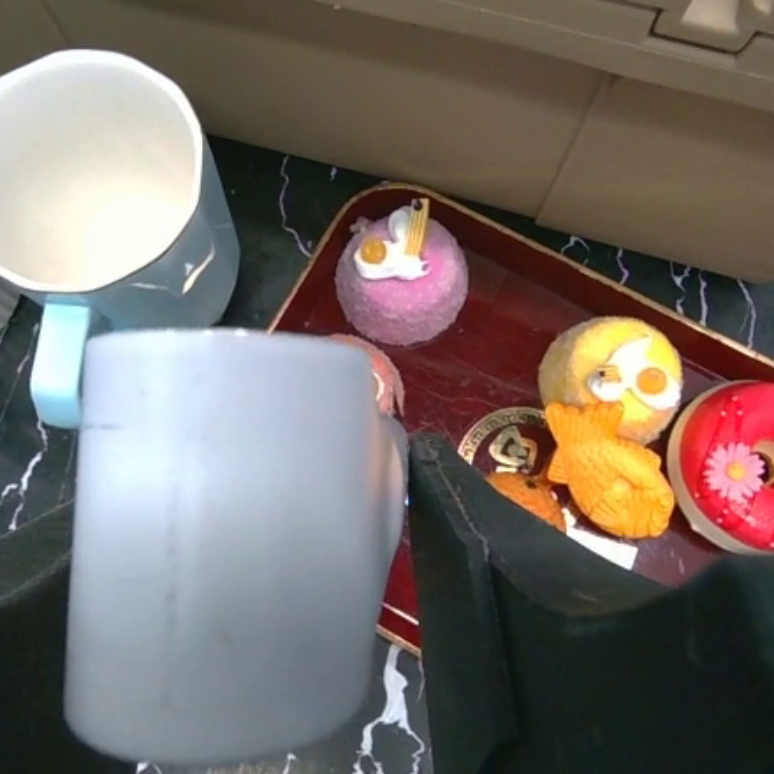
Should the gripper move to the right or to the left in order to pull away from the red donut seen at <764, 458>?
Answer: Left.
On which side of the pink toy cake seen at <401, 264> do the gripper's jaws appear in the photo, left or right?
Answer: Left.
To reach the light-blue mug, which way would the pink toy cake need to slide across the image, right or left?
Answer: Left.
Are the parallel jaws to the left of the red tray seen at <532, 291>? Write 1 for yes and 0 for no.
Answer: 1
